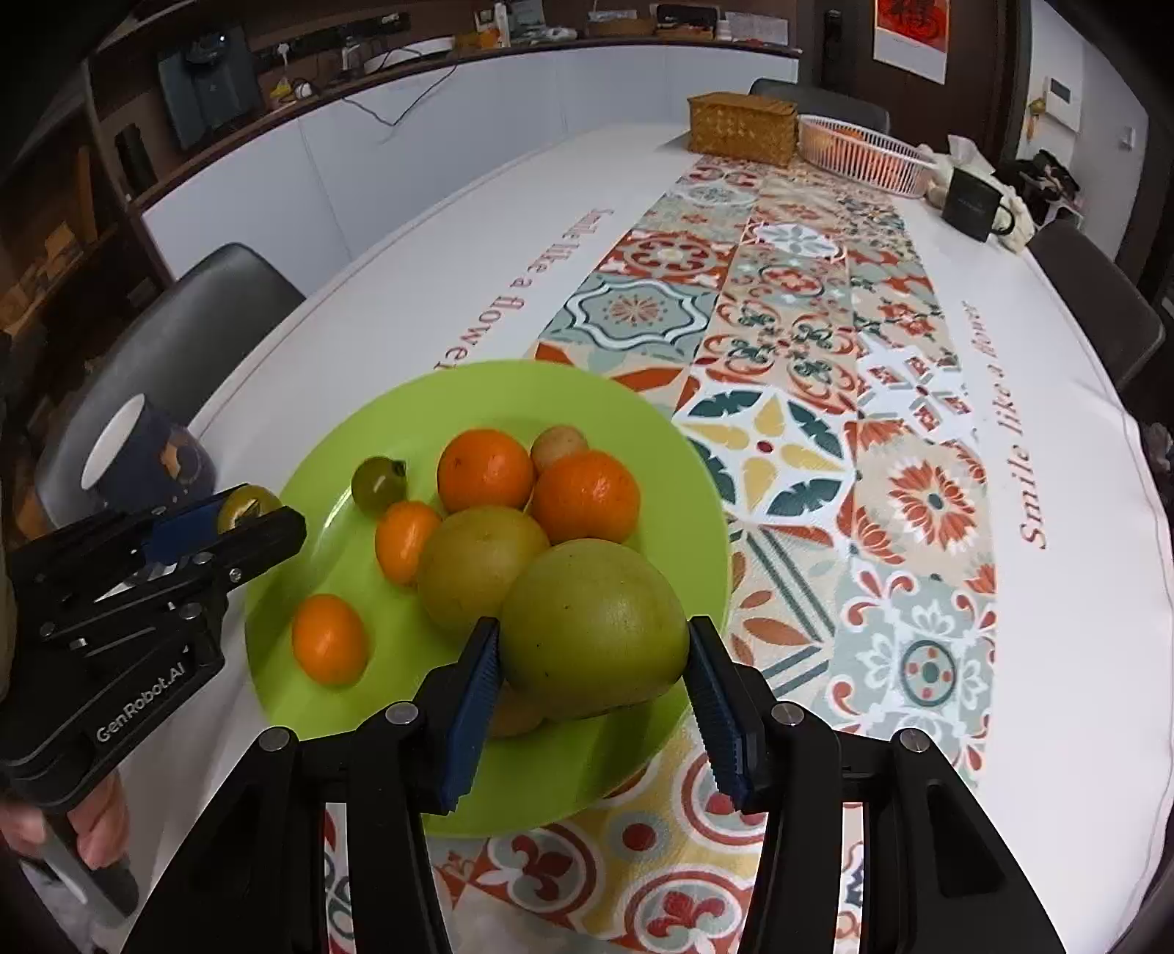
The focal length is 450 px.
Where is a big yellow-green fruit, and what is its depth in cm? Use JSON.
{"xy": [593, 627], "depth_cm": 9.2}
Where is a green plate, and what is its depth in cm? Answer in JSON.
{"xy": [536, 780], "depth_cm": 12.6}
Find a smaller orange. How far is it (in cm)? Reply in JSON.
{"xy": [405, 528], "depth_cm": 16.3}
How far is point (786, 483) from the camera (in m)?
0.198
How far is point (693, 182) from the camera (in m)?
0.432
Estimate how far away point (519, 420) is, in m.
0.215
